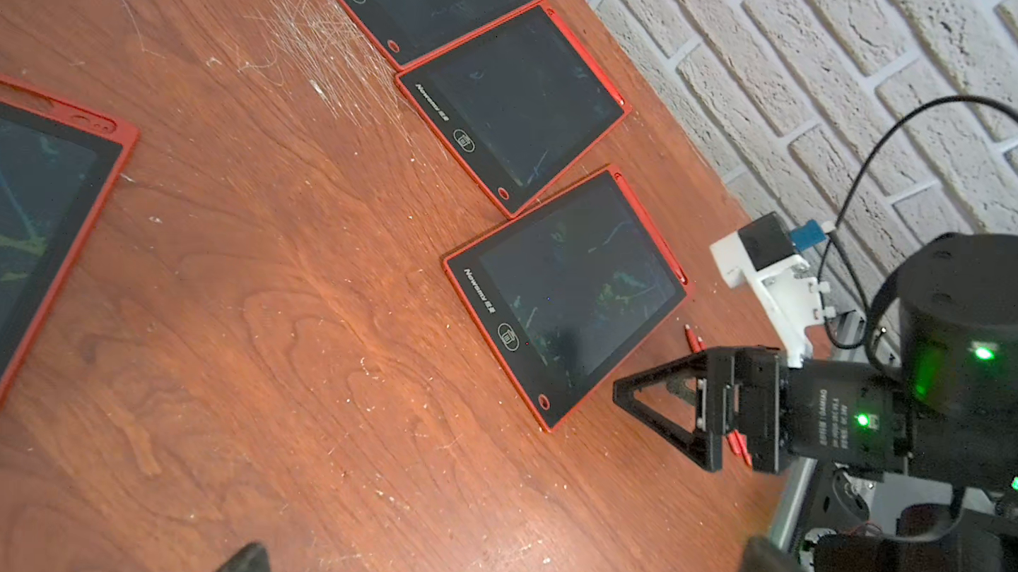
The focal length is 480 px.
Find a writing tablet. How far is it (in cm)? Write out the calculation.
Location: (517, 102)
Edges: (469, 40), (569, 165)
Apparent span = sqrt((569 - 469)^2 + (165 - 40)^2) = 160 px
Physical span ≈ 14.0 cm
Distance from the camera = focal length * physical span / apparent span = 480 * 14.0 / 160 = 42.0 cm
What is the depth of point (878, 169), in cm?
47.8
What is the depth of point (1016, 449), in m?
0.214
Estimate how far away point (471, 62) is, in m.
0.425
